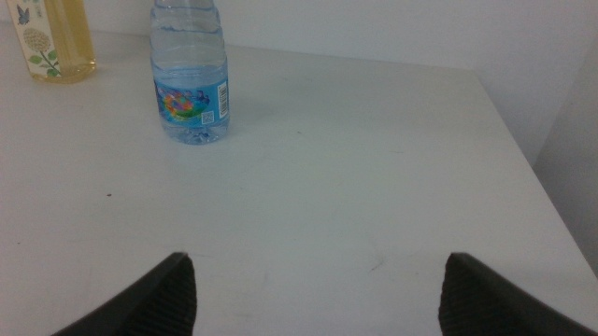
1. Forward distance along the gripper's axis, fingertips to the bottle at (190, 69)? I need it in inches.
Approx. 10.4 inches.
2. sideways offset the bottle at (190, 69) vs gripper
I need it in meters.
Maybe 0.100 meters to the left.
